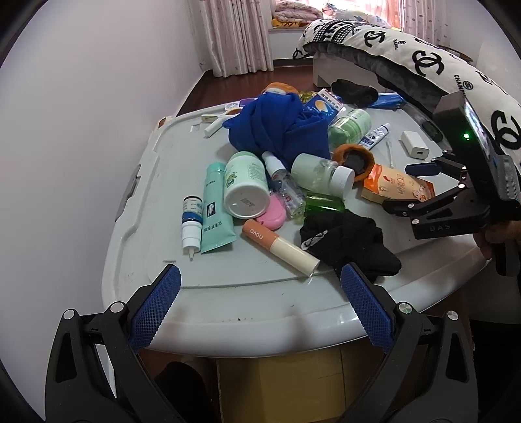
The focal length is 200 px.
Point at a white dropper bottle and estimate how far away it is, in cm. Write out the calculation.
Location: (191, 218)
Edges: (181, 226), (202, 227)
Size in the image = √((202 − 181)² + (227 − 226)²) = 21 px
True size ≈ 2.3 cm
Depth = focal length × true size / size in the image = 200 × 2.3 / 21 = 21.9 cm
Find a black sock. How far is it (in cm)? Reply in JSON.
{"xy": [348, 242], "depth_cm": 15.7}
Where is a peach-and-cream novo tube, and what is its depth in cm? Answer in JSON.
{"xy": [280, 247], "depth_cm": 18.4}
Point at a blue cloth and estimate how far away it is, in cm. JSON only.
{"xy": [280, 127], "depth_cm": 21.3}
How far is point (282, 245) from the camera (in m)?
0.184
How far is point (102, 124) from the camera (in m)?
0.440
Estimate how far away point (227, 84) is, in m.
1.516
